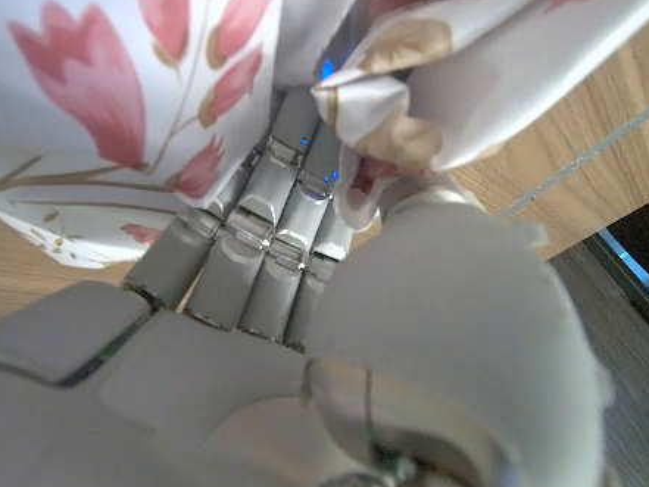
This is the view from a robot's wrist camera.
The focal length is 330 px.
Estimate depth: pixel (19, 267). Give it in cm. Answer in JSON.
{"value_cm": 21.4}
What's the distance from my viewpoint to pixel (109, 318), in cm? Answer in JSON.
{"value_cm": 6.0}
Check whether the distance from the camera to pixel (296, 258) exceeds 5 centimeters. Answer in JSON.
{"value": true}
Which is nearer in depth, pixel (633, 402) or pixel (495, 169)? Answer in JSON.
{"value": "pixel (495, 169)"}
From where the camera sits, does pixel (164, 349) lie nearer than pixel (617, 239)? Answer in JSON.
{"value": true}
Pixel (164, 349) and pixel (296, 258): distance, in cm? Answer in JSON.
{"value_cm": 5.0}
